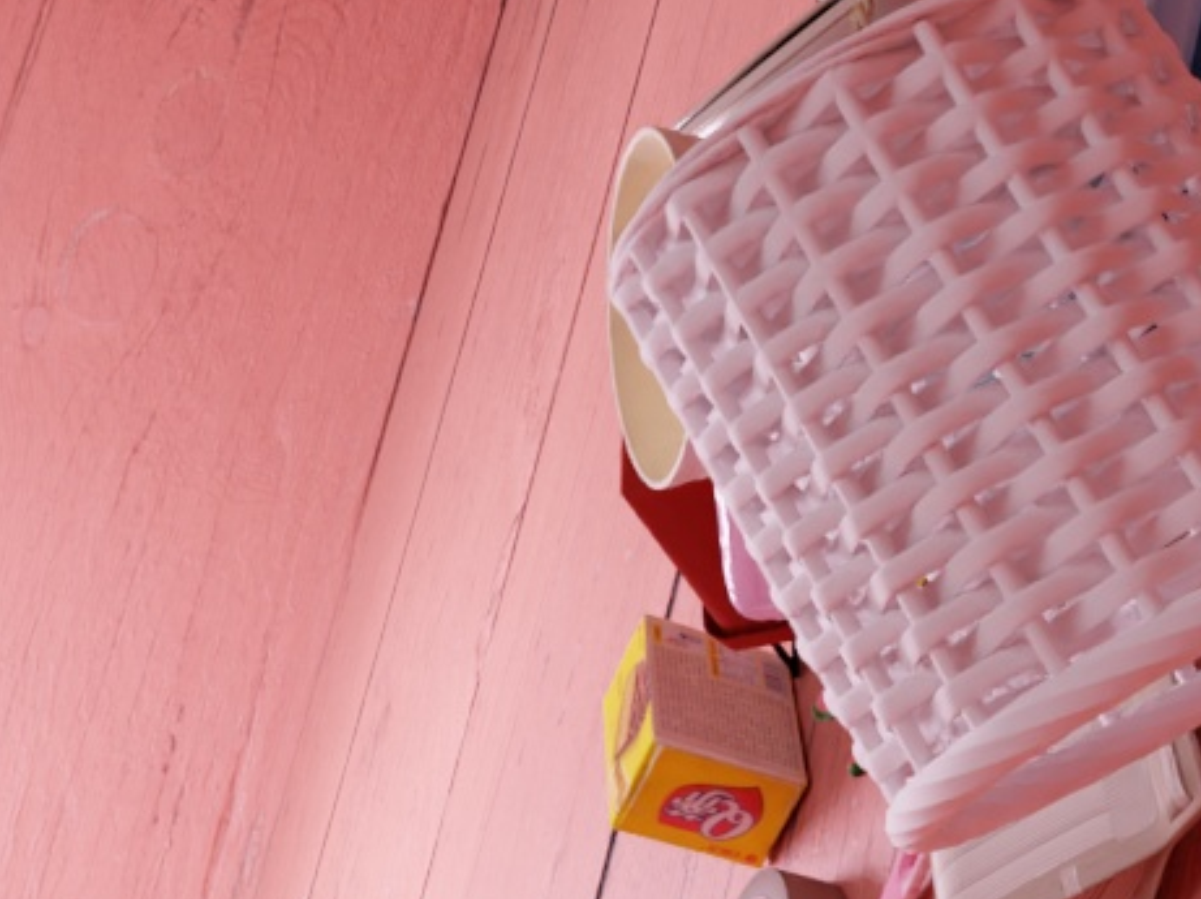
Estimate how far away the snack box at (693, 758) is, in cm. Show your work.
Edges: (704, 632), (704, 854)
Real size: about 11.1 cm
Size in the image = 854 - 632 = 222 px
Focal length: about 2390 px
Distance from the camera = focal length * real size / size in the image = 2390 * 11.1 / 222 = 119.5 cm
